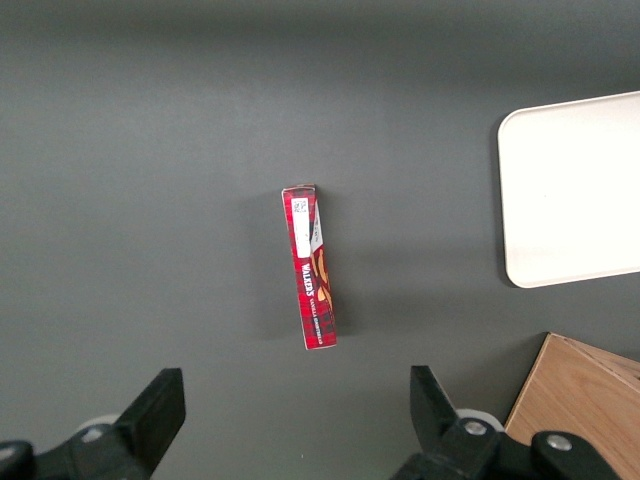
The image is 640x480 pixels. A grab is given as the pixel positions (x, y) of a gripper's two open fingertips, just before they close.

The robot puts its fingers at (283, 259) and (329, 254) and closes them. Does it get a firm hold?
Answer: Yes

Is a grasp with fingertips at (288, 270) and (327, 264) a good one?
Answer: Yes

